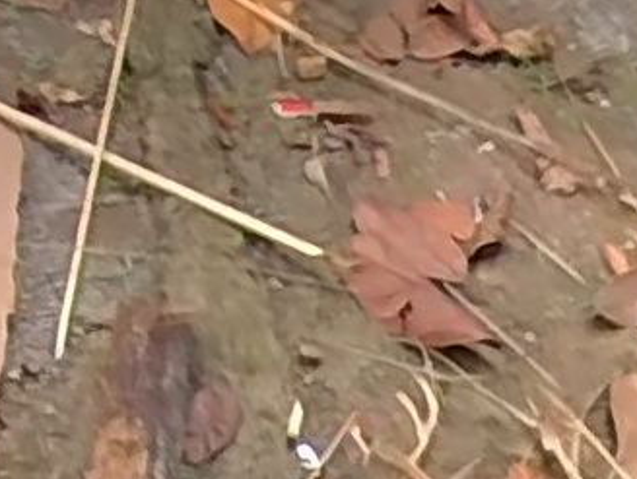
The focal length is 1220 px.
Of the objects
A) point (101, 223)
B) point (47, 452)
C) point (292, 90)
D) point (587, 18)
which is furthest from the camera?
point (587, 18)

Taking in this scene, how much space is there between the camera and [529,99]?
1210 mm

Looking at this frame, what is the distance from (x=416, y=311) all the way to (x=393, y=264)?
0.139ft

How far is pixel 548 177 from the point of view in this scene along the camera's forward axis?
3.655 feet

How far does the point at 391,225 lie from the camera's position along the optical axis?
3.289 feet

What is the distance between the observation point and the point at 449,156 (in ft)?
3.680

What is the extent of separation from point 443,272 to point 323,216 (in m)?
0.116

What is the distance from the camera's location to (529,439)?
89.7cm

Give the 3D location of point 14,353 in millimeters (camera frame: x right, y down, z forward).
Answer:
(-230, 87, 915)

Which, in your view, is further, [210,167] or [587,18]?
[587,18]

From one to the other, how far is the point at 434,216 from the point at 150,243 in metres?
0.239

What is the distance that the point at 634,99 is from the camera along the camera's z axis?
4.039 feet

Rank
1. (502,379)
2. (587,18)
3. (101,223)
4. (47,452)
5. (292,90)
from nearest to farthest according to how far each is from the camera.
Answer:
(47,452) < (502,379) < (101,223) < (292,90) < (587,18)

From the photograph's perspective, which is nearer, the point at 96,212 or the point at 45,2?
the point at 96,212

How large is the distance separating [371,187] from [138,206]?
20.5 cm

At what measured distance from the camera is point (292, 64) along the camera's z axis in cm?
116.7

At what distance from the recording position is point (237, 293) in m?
0.962

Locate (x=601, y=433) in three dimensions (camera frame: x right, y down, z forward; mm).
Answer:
(208, 144, 919)

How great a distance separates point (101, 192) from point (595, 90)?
0.512 m

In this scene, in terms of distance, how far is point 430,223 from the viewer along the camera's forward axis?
1.032m

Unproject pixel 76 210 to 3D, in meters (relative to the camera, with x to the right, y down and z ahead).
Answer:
(-0.206, -0.025, 1.032)

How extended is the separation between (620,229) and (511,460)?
28.8cm
